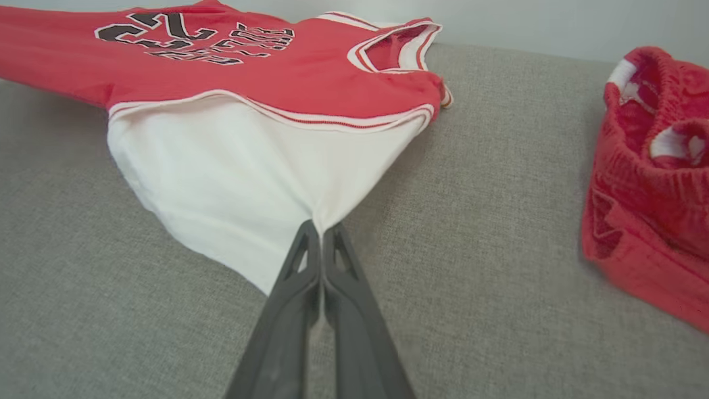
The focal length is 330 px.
1. Tell me which of the spot at pixel x=574, y=149 and the spot at pixel x=238, y=170 sits nearer to the lens.
The spot at pixel x=238, y=170
2. Could you estimate how far the spot at pixel x=121, y=272 is from the camera (cm)?
~15.1 centimetres
3. How far away does the spot at pixel x=220, y=21 sit from the point where this was shot (cm)?
~31.1 centimetres
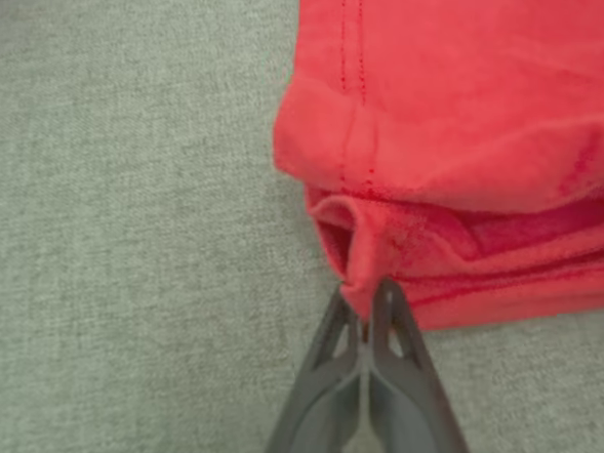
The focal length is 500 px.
4. Tell me which of the spot at pixel x=538, y=406 and the spot at pixel x=198, y=233 sits nearer to the lens.
The spot at pixel x=538, y=406
5. Could you estimate how far the spot at pixel x=515, y=452 is from the camera (cm)?
~9.0 centimetres
6. How far away does the spot at pixel x=531, y=344 sit from the point where this was shot (cm)?
~9.8 centimetres
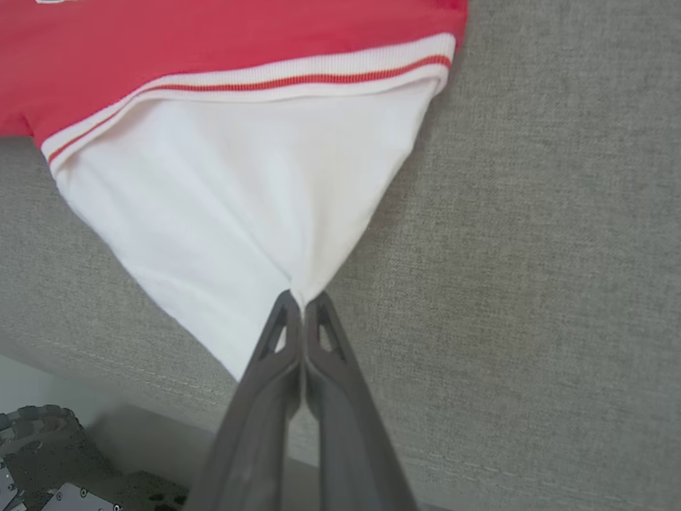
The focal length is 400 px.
7. Could you estimate how far the spot at pixel x=275, y=153 is from the camera (cm)?
~13.2 centimetres
8. How far away does the spot at pixel x=457, y=392 sit from the point where this was shot (cm)?
~13.3 centimetres
